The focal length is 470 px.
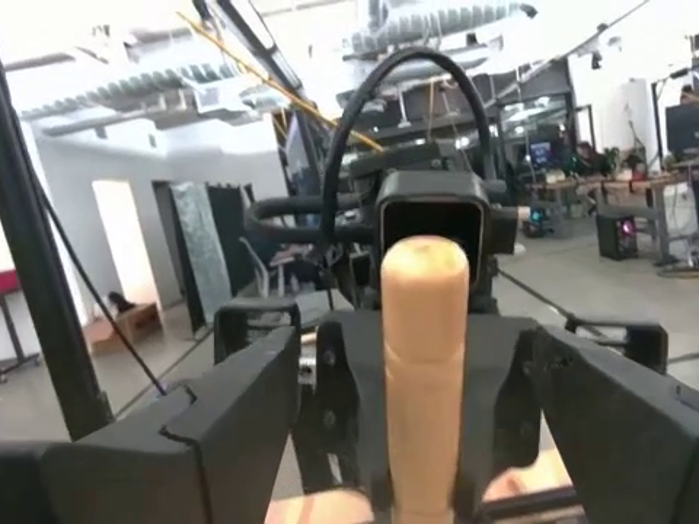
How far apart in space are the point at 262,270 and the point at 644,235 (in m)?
4.19

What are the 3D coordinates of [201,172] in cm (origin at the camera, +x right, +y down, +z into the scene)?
(-182.7, -111.1, 594.7)

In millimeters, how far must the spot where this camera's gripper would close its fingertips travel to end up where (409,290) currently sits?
24

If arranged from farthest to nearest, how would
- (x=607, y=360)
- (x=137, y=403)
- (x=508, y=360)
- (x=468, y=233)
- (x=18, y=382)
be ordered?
(x=18, y=382)
(x=137, y=403)
(x=468, y=233)
(x=508, y=360)
(x=607, y=360)

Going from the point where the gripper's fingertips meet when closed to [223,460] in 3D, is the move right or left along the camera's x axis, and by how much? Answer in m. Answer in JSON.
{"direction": "left", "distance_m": 0.033}

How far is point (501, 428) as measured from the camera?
169 mm

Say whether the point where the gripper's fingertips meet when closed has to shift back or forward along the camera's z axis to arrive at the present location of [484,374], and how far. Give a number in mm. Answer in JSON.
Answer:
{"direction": "forward", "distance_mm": 45}

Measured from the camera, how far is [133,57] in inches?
178.54

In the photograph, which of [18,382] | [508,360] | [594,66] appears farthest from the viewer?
[594,66]

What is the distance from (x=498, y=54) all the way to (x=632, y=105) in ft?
5.52

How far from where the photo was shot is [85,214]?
5583 millimetres

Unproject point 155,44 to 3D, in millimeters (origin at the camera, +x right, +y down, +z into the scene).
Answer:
(-1833, -2059, 4535)

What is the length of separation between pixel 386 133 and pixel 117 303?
156.04 inches

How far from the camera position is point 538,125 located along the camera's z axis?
19.411ft

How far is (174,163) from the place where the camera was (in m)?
5.89

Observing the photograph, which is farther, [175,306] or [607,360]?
[175,306]

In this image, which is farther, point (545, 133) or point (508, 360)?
point (545, 133)

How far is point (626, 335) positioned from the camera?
0.18 m

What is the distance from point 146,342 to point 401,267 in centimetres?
596.2

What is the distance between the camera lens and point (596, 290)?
4205mm

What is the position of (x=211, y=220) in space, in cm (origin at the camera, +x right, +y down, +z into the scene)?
(-154.8, -46.9, 541.1)

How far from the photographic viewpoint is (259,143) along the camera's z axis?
604.9 cm

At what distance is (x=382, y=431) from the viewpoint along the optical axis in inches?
4.88

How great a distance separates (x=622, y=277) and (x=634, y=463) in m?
5.08

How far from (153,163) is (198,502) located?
251.53 inches

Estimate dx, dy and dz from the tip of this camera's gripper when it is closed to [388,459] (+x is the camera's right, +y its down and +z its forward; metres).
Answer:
(-0.007, 0.029, 0.005)

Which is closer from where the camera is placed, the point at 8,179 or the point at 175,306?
the point at 8,179
